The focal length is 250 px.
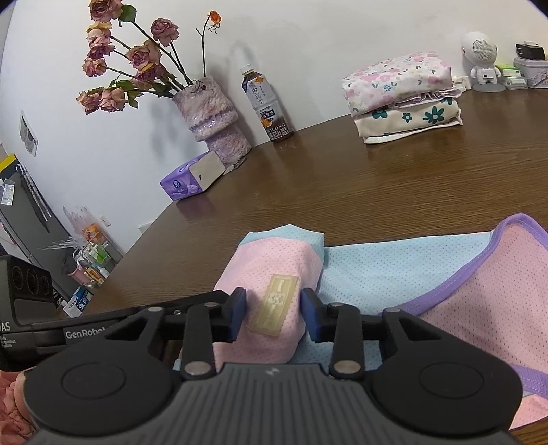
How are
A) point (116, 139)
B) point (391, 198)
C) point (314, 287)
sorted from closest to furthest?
1. point (314, 287)
2. point (391, 198)
3. point (116, 139)

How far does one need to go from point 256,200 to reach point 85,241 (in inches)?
73.49

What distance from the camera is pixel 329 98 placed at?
0.56 m

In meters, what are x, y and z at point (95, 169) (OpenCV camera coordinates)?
(-0.976, -0.335, 1.121)

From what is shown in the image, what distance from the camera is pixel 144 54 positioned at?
41.3 cm

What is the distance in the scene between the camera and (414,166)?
26.2cm

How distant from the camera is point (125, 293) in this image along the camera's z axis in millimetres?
368

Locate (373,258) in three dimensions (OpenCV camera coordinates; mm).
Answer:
(78, 21, 188)

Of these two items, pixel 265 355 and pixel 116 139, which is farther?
pixel 116 139

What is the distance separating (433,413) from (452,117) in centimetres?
39.4

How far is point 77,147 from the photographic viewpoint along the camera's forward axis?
105.8cm

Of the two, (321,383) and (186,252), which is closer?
(321,383)

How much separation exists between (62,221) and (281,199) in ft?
8.73

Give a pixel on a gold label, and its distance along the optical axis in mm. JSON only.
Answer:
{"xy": [276, 303], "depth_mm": 157}

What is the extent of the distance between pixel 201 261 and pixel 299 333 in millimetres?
206

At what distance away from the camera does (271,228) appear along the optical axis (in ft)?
1.01

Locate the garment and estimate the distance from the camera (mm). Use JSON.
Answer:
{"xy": [274, 270], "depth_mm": 177}

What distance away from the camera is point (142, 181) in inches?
40.67

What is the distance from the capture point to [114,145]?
0.94 meters
